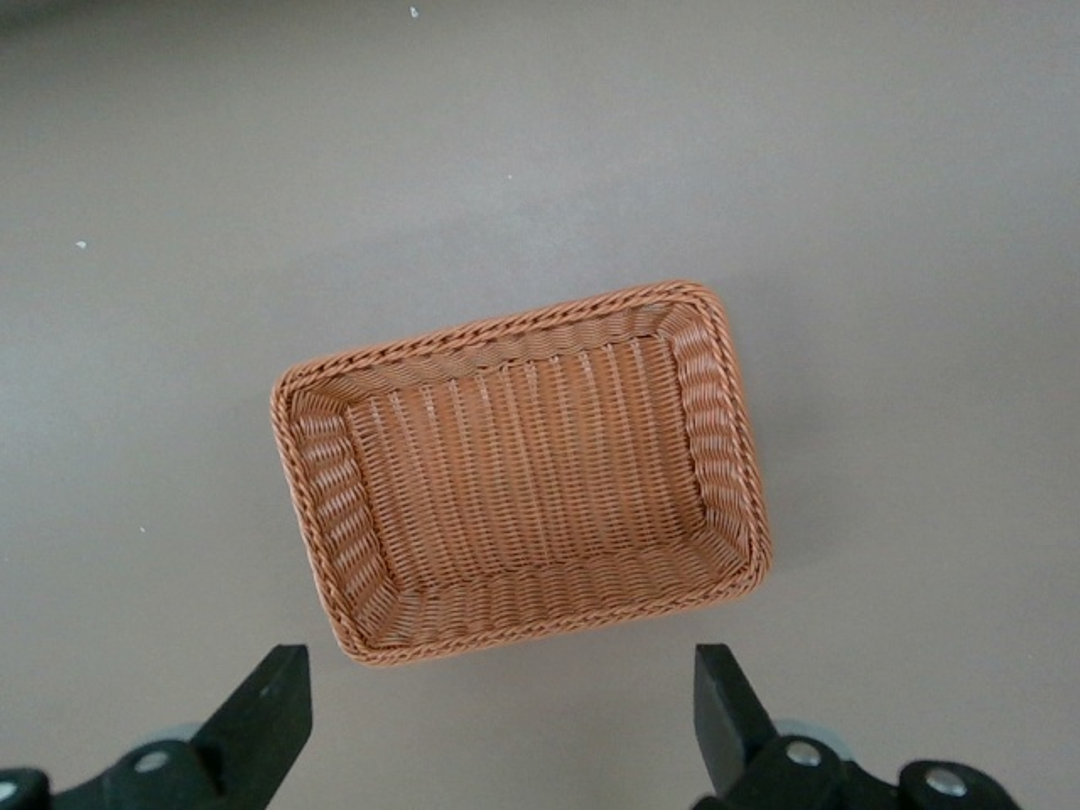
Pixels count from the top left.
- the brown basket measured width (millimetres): 237
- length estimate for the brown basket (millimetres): 340
